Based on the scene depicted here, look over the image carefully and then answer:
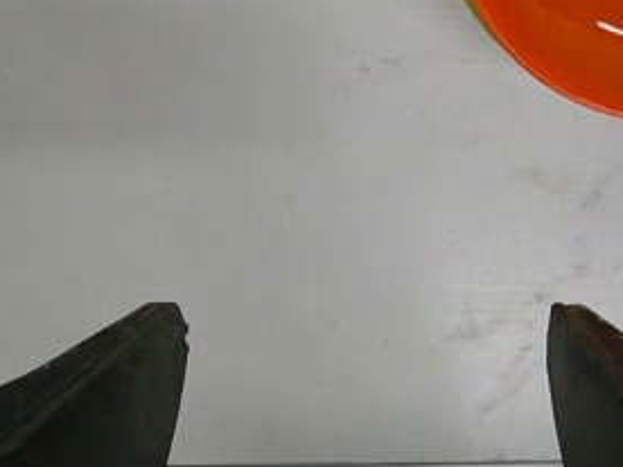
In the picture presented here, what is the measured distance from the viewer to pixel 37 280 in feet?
1.086

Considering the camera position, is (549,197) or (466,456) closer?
(549,197)

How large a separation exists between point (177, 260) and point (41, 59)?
88mm

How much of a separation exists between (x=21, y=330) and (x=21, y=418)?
0.265 meters

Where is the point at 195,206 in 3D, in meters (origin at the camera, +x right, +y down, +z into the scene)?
(-0.039, -0.009, 0.306)

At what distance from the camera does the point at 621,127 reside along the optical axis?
28.2cm

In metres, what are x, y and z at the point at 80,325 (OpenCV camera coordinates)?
(-0.088, 0.035, 0.347)

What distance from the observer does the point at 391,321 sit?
1.131 feet

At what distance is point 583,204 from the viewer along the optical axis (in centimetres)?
30.5

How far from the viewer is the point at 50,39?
26.5cm

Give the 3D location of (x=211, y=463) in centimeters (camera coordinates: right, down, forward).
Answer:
(-4.5, 10.5, 40.8)

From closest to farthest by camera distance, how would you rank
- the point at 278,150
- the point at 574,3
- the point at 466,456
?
1. the point at 574,3
2. the point at 278,150
3. the point at 466,456

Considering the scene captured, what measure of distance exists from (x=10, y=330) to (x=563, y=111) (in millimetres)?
221

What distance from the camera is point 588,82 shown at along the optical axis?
0.785ft

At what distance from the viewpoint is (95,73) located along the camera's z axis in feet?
0.893

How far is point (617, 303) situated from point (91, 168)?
7.96 inches

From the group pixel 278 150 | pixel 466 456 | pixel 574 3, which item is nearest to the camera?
pixel 574 3

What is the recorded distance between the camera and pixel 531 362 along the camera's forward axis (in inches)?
14.26

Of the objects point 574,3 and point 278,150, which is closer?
point 574,3

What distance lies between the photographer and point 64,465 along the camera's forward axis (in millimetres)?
101

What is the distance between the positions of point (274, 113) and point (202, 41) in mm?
32

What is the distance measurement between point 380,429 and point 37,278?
160 mm
